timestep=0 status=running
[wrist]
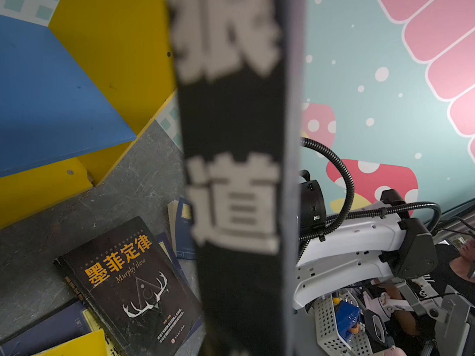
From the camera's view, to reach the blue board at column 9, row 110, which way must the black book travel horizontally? Left.
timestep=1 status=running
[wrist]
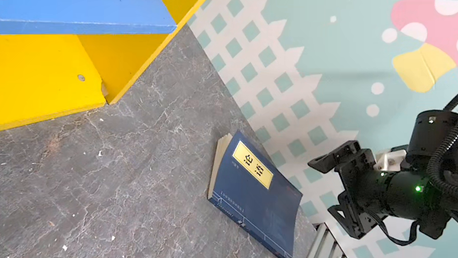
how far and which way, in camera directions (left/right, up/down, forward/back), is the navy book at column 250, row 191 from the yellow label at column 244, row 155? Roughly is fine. Right 1 cm, then down 5 cm, then back 2 cm.
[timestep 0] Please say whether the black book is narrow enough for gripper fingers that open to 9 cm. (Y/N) N.
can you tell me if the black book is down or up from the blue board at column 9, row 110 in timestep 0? Down.
